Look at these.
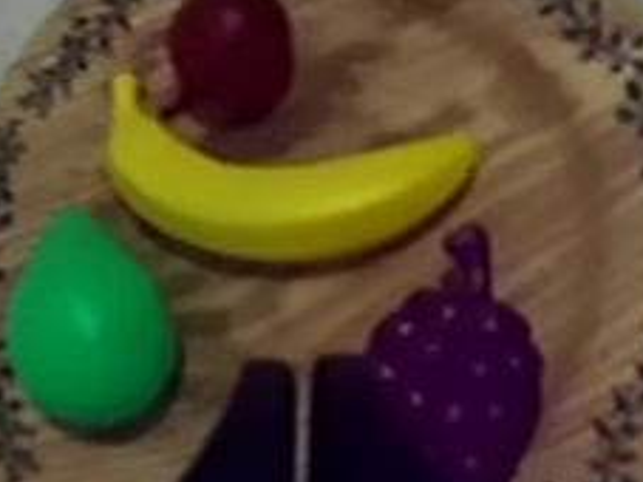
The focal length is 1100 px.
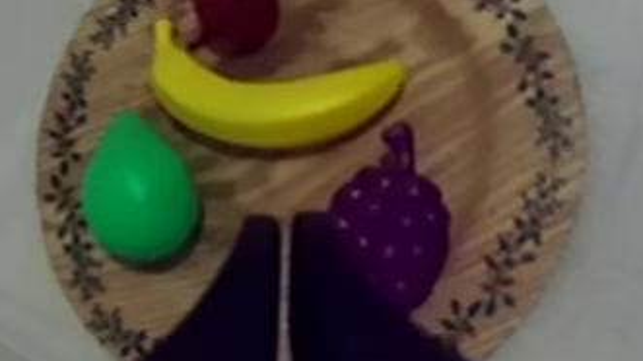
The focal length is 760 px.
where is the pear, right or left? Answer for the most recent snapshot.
left

